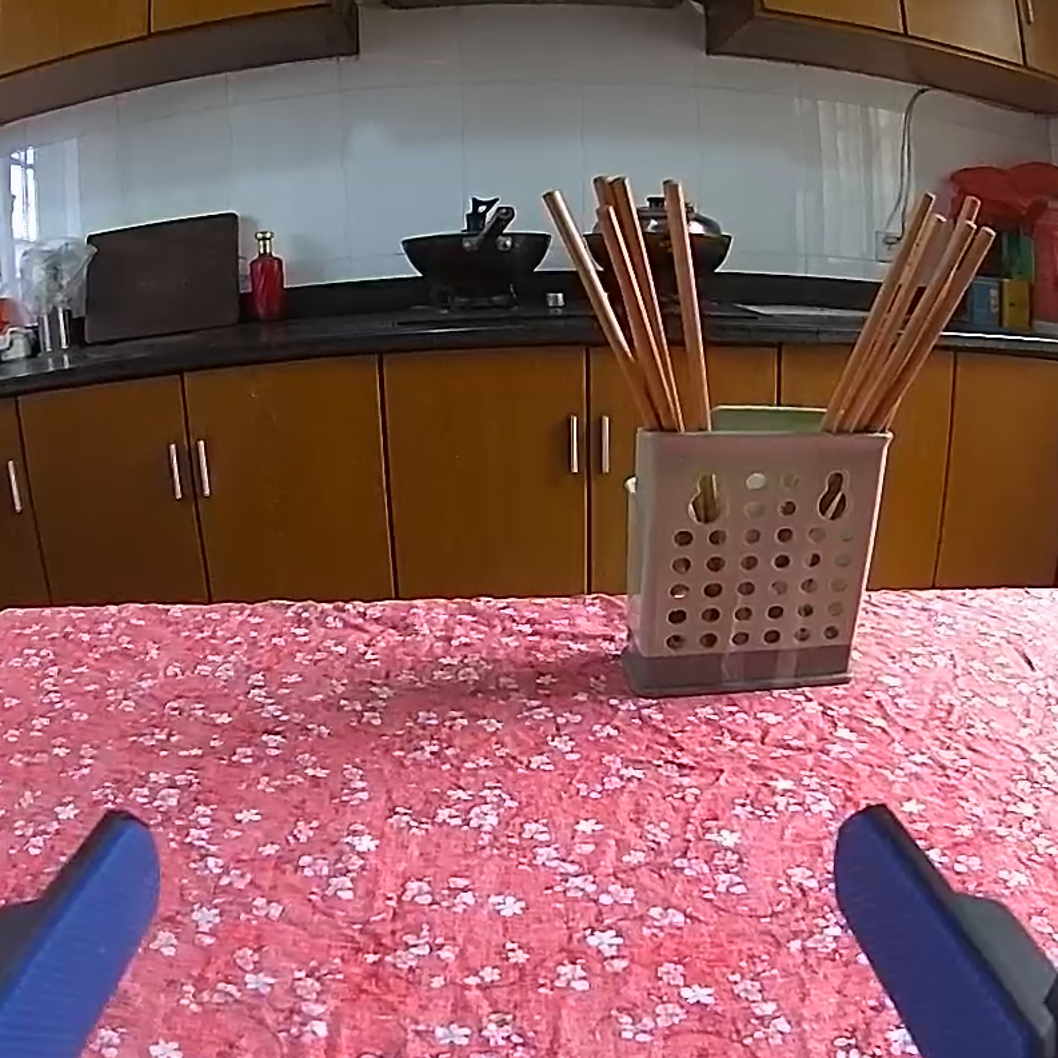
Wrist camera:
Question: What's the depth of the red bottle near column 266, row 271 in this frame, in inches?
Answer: The depth is 71.1 inches.

